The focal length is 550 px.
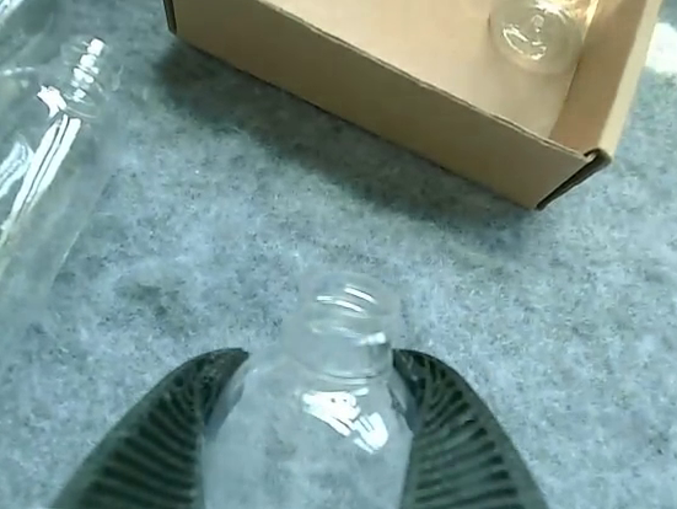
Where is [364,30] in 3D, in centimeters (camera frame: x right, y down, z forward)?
(1.0, -8.8, 21.8)

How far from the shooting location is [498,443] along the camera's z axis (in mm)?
89

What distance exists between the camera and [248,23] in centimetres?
17.6

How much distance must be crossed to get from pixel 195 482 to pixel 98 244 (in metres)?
0.114

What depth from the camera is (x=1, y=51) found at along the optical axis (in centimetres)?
19.4

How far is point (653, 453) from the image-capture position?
0.179 m

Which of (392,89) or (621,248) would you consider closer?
(392,89)

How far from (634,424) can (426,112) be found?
0.398 feet

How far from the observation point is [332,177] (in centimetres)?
19.6

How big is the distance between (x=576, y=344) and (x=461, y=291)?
42 mm

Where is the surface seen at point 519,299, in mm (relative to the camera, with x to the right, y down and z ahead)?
(62, 15, 190)

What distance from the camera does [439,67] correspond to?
21.7cm

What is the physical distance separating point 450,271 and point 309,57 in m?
0.085

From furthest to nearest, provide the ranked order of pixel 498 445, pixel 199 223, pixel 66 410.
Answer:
pixel 199 223 → pixel 66 410 → pixel 498 445

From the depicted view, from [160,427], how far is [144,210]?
0.107m

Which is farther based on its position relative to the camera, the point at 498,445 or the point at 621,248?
the point at 621,248

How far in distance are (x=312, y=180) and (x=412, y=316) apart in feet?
0.192

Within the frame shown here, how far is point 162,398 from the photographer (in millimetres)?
96

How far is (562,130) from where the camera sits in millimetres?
202

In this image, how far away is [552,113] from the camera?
0.216 metres

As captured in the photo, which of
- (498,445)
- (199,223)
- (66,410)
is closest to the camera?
(498,445)

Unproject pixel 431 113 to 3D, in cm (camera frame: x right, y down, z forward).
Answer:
(3.0, -4.5, 17.6)
